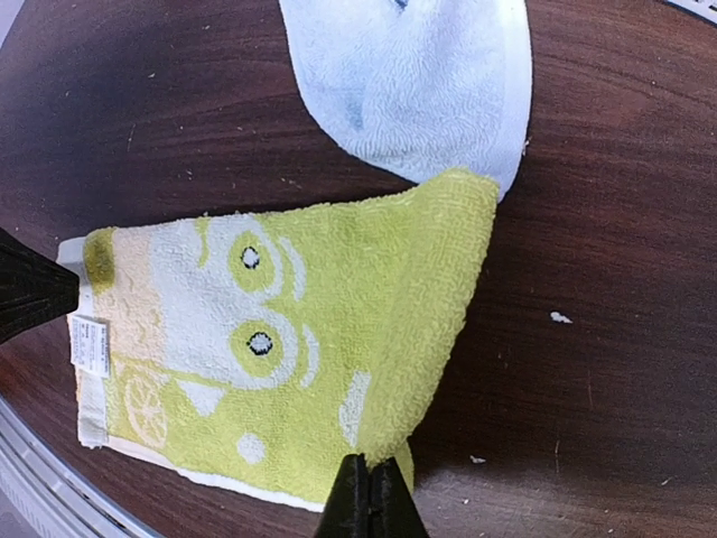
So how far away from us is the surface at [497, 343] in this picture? around 13.6 cm
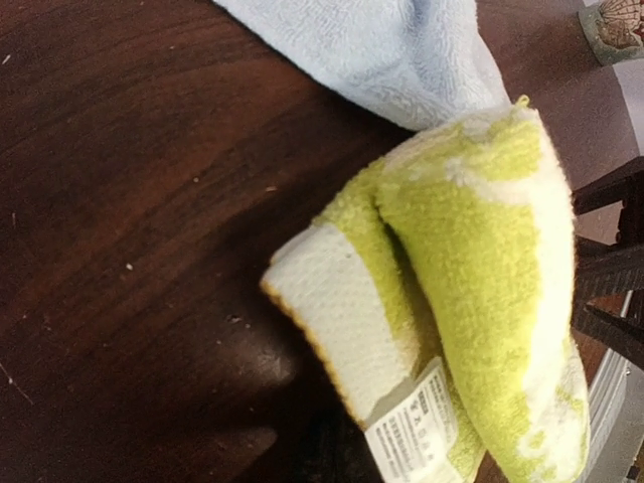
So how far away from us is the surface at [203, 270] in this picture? around 8.1 cm
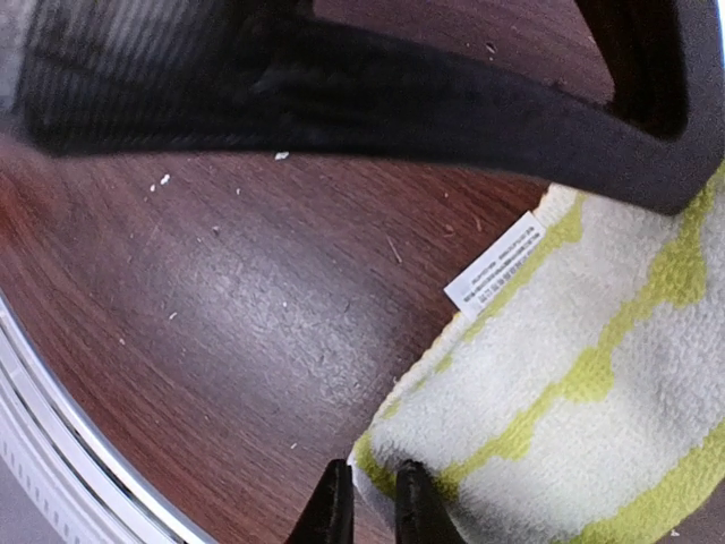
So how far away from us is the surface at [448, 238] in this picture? around 11.0 cm
